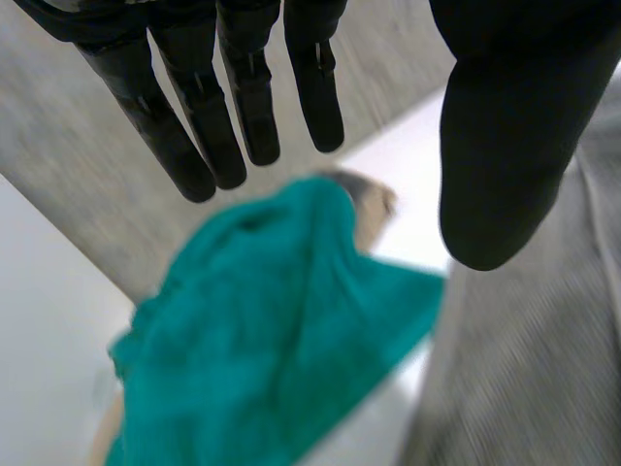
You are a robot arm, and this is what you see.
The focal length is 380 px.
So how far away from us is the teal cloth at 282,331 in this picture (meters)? 0.335 m
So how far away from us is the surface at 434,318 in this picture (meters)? 0.303 m
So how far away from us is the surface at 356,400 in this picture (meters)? 0.276 m
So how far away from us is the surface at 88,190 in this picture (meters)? 0.617 m
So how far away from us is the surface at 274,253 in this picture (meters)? 0.360 m
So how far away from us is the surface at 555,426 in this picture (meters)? 0.226 m
